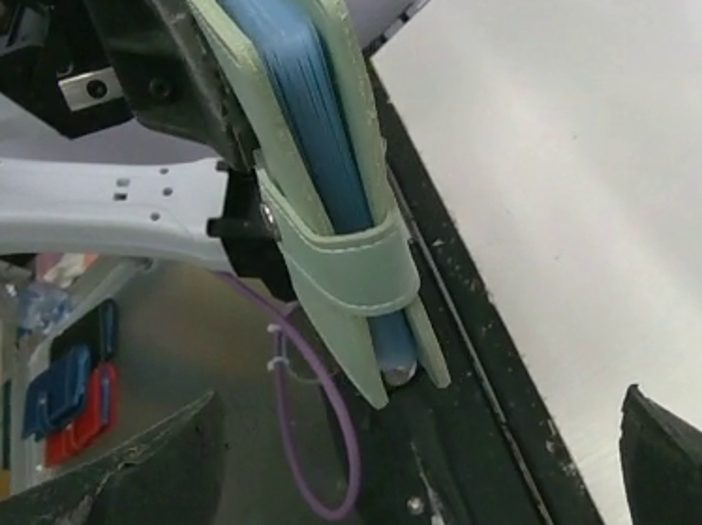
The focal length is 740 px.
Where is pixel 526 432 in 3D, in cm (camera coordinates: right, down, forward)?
(11.0, 10.7, 44.9)

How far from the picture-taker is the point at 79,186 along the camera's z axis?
50.3 centimetres

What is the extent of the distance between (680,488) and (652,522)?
0.02m

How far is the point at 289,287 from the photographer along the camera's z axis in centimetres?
51.3

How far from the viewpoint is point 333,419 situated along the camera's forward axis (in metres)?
0.56

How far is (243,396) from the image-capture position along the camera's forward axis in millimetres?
651

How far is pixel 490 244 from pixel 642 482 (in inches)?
16.09

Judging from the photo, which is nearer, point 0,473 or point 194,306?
point 194,306

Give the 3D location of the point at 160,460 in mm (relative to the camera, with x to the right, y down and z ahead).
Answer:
(-29, 31, 117)

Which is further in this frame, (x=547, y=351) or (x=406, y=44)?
(x=406, y=44)

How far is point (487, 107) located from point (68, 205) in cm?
30.9

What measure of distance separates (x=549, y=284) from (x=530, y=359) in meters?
0.05

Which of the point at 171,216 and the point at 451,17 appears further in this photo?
the point at 451,17

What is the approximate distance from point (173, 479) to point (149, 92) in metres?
0.14

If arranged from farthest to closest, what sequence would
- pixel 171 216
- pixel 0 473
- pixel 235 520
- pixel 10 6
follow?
pixel 0 473 → pixel 235 520 → pixel 171 216 → pixel 10 6

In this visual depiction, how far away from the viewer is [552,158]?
51.5 cm

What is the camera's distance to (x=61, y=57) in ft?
1.13

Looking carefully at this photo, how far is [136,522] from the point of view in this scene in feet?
0.35

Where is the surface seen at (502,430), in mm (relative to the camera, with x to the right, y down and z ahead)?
(97, 108, 462)

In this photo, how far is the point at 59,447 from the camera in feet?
2.64

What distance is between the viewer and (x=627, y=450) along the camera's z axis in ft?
0.44

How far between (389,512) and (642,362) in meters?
0.20

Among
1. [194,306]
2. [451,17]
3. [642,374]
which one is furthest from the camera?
[194,306]
